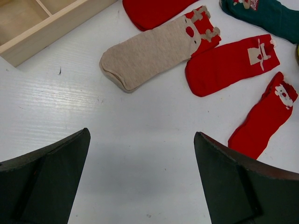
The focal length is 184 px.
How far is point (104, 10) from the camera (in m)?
0.312
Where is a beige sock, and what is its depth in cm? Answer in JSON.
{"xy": [149, 53], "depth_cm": 31.9}
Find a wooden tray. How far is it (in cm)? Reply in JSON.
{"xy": [56, 29], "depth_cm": 26.0}
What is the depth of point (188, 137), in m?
0.350
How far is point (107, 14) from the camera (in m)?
0.313
